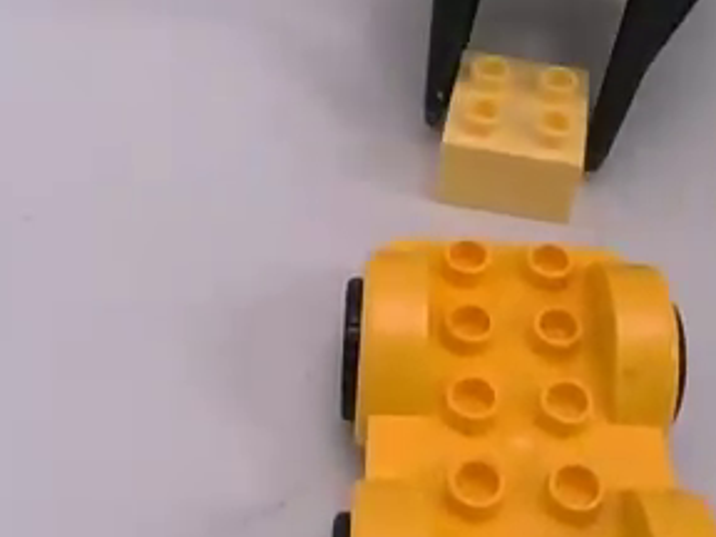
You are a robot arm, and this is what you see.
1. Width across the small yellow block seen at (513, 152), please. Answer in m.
0.031 m
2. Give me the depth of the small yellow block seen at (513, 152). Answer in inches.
8.5 in
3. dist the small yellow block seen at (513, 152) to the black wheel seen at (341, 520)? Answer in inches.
3.8 in
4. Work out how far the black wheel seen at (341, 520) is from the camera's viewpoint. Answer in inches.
5.9 in
